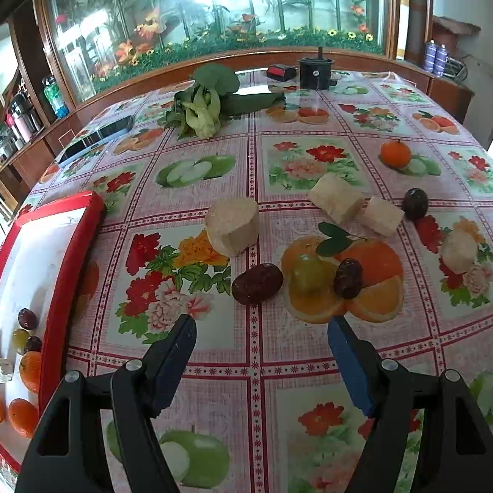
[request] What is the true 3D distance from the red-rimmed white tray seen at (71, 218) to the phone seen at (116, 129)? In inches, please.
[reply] approximately 8.8 inches
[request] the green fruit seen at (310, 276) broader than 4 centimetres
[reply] no
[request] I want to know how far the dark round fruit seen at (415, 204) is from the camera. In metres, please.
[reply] approximately 0.156 metres
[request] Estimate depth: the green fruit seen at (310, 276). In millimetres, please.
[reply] approximately 133 millimetres
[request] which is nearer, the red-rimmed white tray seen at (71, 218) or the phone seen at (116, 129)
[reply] the red-rimmed white tray
